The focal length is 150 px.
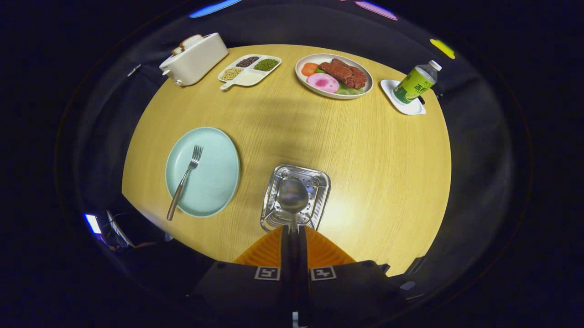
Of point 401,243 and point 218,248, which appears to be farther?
point 218,248

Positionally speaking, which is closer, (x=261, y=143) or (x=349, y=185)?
(x=349, y=185)

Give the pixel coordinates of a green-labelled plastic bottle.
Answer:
[416,82]

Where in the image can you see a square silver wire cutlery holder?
(317, 189)

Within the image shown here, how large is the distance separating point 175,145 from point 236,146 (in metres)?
0.16

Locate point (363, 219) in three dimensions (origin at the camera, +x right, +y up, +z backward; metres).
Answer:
(0.126, -0.106, -0.246)

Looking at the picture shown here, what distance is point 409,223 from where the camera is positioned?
0.23 metres

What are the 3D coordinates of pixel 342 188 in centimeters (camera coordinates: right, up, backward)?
(8.6, -4.0, -26.4)

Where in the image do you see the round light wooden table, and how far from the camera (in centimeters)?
[365,159], 27.5 centimeters

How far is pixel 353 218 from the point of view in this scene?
24.9 centimetres

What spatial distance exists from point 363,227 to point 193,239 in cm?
38.5

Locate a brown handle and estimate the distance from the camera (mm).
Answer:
[175, 202], 240 mm

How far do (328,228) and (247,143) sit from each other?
252mm

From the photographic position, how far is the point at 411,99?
0.808 feet

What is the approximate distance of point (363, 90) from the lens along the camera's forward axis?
28.2 centimetres

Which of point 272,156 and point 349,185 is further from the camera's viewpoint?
point 272,156

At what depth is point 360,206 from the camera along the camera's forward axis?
25.3cm

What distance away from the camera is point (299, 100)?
1.016ft

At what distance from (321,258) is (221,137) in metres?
0.30

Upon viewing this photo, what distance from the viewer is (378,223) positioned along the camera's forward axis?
24.1 centimetres

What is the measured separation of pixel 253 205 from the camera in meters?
0.27

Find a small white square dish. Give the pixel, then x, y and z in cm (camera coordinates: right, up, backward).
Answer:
(410, 108), at (31.6, 19.4, -28.5)

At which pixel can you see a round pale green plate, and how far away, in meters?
[214, 181], 0.279 meters
